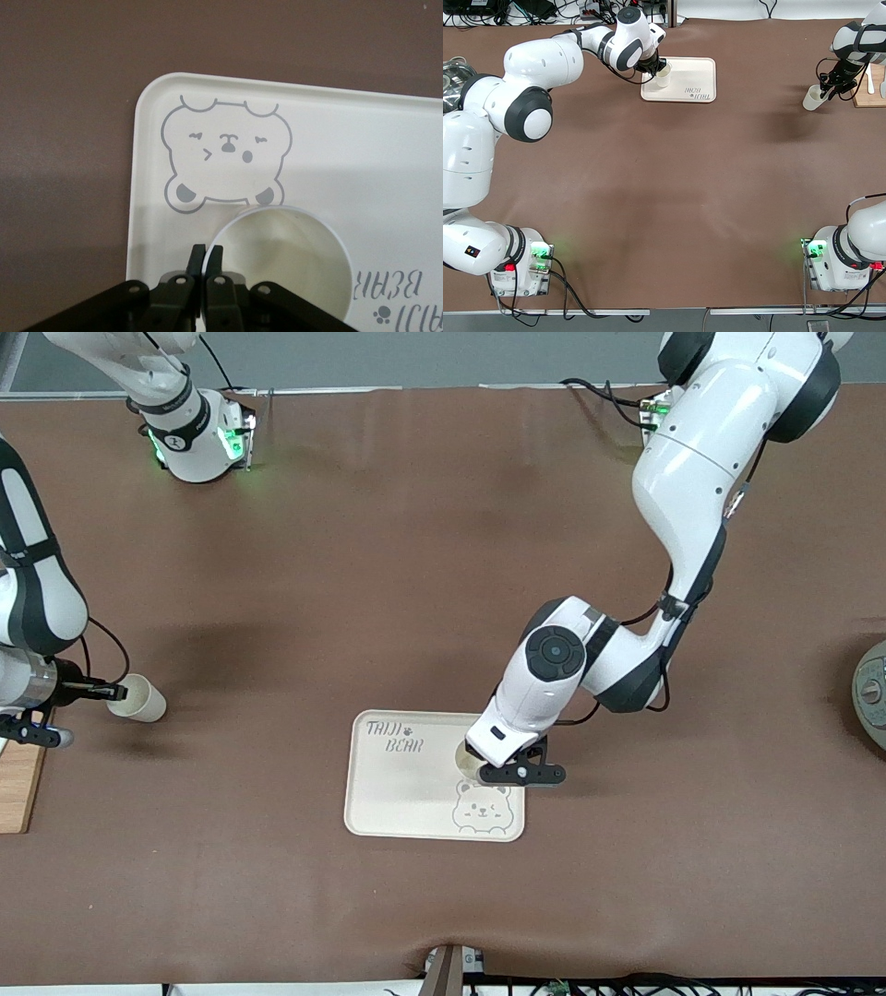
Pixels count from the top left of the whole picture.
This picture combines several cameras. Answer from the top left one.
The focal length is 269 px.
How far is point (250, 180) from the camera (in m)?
0.212
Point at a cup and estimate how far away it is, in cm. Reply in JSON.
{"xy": [283, 269], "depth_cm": 20.4}
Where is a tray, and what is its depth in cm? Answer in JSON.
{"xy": [153, 207], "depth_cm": 20.0}
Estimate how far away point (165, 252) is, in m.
0.200
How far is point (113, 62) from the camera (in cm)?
20.3
